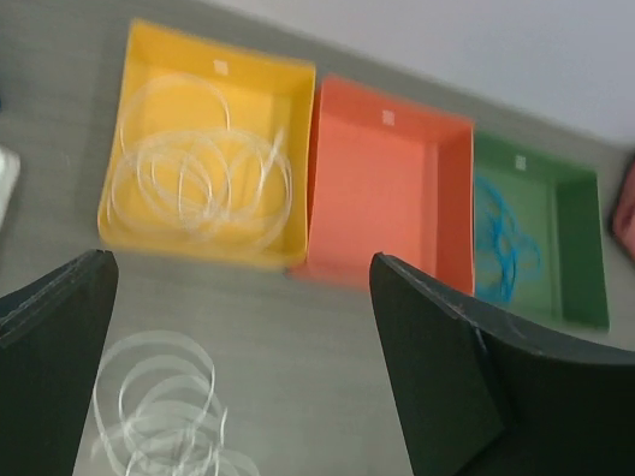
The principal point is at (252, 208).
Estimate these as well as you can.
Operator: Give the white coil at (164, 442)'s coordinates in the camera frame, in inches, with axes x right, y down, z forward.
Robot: [-3.0, 7.9, 15.7]
